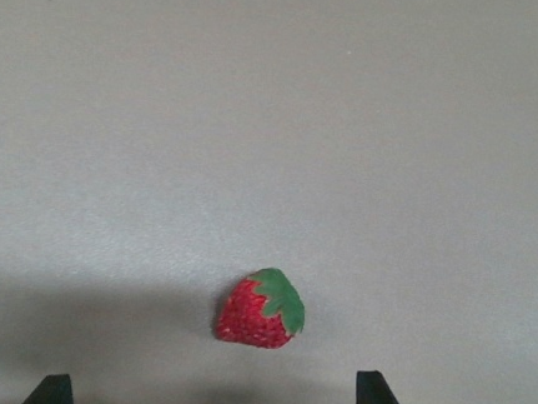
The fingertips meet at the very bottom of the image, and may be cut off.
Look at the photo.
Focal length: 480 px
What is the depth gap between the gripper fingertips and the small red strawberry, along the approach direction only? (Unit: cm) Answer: 2.5 centimeters.
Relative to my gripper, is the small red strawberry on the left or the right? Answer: Right.
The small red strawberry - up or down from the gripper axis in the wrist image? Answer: Up.
